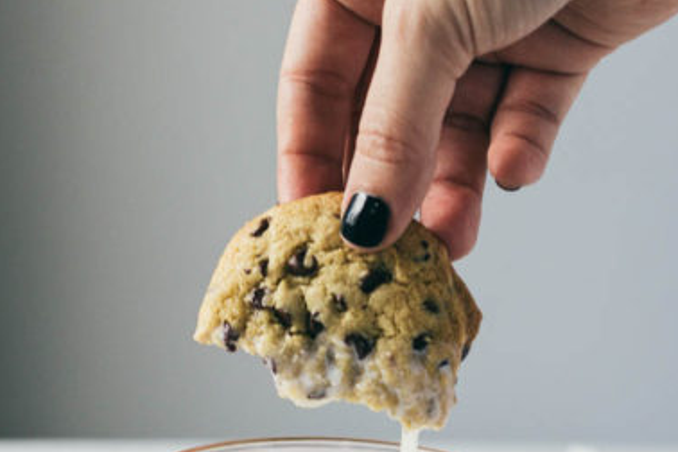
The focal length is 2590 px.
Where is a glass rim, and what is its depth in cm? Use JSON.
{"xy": [314, 442], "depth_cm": 64.2}
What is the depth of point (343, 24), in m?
0.70
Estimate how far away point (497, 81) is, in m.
0.73
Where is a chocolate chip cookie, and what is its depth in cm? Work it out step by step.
Pixel: (341, 312)
Opposite edges: (221, 264), (463, 356)
Apparent size = √((463 - 221)² + (356 - 264)²) = 259 px
Physical size ≈ 5.9 cm
Depth = focal length × physical size / apparent size = 2590 × 5.9 / 259 = 59.0 cm
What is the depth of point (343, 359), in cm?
58.7
